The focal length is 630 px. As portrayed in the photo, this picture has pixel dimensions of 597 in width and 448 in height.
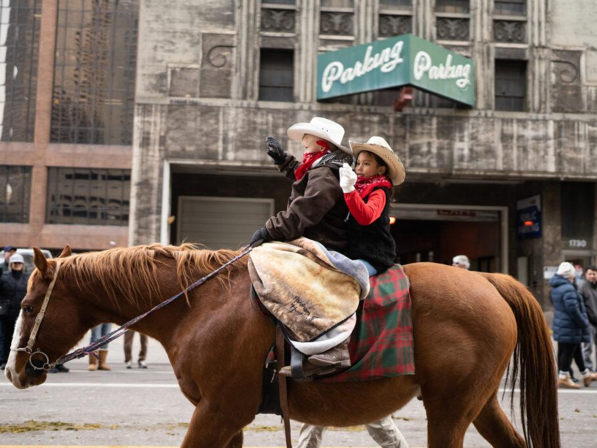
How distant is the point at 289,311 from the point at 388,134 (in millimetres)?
17431

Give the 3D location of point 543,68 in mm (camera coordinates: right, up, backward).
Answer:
(8243, 5223, -21096)

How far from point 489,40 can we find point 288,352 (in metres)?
19.9

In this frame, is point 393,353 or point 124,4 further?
point 124,4

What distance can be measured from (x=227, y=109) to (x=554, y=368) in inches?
679

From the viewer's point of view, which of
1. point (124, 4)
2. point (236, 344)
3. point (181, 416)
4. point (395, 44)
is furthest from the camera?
point (124, 4)

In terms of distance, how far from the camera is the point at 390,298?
382 centimetres

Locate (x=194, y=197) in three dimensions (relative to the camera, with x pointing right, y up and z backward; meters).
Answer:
(-3.84, 0.97, -23.27)

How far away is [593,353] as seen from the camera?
1596cm

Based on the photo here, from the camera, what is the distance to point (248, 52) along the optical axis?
20.6 m

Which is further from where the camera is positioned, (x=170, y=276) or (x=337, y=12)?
(x=337, y=12)

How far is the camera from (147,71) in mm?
20305

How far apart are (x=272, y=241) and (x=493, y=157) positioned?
18.1 metres

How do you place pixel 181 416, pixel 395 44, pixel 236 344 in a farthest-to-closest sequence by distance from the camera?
pixel 395 44 → pixel 181 416 → pixel 236 344

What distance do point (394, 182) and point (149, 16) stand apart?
60.1ft

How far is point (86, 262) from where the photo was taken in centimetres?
402

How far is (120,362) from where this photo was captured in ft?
43.5

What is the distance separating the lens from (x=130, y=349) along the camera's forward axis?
40.4ft

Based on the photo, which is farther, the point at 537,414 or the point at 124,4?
the point at 124,4

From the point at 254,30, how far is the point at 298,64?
6.00 ft

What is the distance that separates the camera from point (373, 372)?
3697 millimetres

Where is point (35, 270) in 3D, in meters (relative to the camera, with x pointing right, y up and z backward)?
(-1.65, -0.29, -3.95)

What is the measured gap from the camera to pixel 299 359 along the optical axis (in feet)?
11.8
